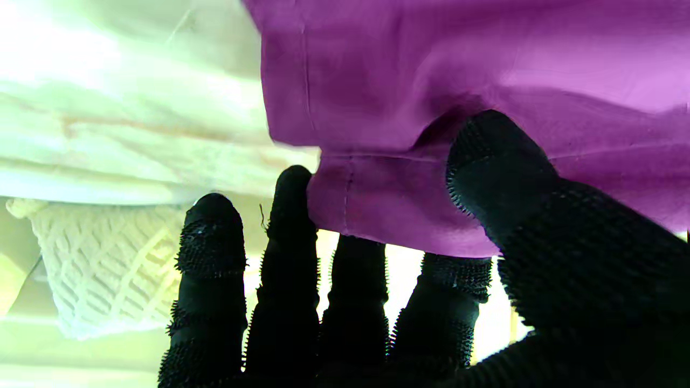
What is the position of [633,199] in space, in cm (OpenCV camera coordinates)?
(11.7, 0.1, 11.6)

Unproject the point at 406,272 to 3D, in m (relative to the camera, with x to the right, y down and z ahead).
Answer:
(0.097, 0.110, 0.435)

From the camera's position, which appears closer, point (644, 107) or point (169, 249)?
point (644, 107)

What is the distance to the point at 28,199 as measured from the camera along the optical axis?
365 millimetres

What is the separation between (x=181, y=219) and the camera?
40.2 centimetres

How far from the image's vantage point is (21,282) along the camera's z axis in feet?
1.059

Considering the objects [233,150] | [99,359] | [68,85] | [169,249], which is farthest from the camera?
[169,249]

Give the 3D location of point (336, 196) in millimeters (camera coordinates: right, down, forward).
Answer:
(-2, 0, 118)

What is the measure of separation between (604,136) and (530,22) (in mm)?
57

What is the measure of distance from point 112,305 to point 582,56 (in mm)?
456

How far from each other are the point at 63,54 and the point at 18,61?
0.111 feet

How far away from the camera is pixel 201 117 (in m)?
0.174

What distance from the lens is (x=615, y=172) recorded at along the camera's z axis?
0.115 meters

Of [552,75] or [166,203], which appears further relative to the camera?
[166,203]

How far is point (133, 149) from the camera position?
0.840 ft

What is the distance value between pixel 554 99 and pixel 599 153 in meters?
0.033

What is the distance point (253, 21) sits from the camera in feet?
0.311

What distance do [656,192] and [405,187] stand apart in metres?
0.100

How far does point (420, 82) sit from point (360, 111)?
0.076 ft

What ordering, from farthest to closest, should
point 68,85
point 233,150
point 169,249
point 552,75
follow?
point 169,249 → point 233,150 → point 68,85 → point 552,75

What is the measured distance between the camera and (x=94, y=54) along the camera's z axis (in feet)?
0.409

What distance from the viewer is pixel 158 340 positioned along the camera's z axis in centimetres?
34.0

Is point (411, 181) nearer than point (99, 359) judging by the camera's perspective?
Yes
